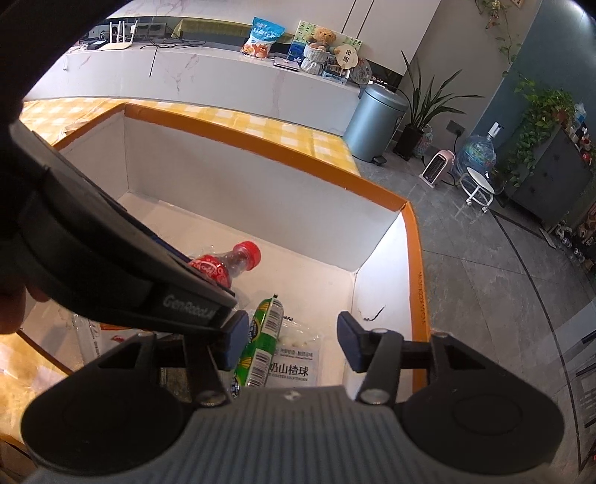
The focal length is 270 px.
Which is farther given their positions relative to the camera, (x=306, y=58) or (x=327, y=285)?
(x=306, y=58)

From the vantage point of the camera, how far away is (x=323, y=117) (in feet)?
4.858

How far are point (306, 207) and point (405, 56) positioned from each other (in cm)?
178.2

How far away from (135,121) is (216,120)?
261 mm

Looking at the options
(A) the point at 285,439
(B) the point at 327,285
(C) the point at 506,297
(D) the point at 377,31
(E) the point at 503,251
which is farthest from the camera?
(E) the point at 503,251

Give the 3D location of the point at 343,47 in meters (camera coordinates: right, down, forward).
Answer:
(0.290, -1.203, 1.301)

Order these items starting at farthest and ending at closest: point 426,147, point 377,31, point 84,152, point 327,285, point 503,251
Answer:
1. point 426,147
2. point 503,251
3. point 377,31
4. point 327,285
5. point 84,152

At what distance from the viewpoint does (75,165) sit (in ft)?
0.589

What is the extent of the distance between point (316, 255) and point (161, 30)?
5.880ft

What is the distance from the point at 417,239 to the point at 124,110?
0.293 meters

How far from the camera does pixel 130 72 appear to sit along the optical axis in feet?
3.701

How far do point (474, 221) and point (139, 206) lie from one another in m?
1.806

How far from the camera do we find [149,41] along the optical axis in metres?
1.154

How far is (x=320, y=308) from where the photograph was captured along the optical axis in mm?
271

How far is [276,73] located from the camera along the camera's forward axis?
4.150 ft

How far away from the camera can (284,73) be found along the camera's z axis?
1.270 meters

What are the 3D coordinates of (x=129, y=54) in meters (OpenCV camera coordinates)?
(-0.903, -1.084, 1.042)

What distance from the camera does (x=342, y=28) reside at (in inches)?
49.09

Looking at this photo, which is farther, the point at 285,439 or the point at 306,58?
the point at 306,58

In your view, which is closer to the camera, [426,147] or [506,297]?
[506,297]

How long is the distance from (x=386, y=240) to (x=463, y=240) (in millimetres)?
1327

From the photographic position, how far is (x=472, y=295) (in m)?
1.041

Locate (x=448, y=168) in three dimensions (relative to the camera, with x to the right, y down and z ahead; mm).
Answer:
(949, -510, 1481)
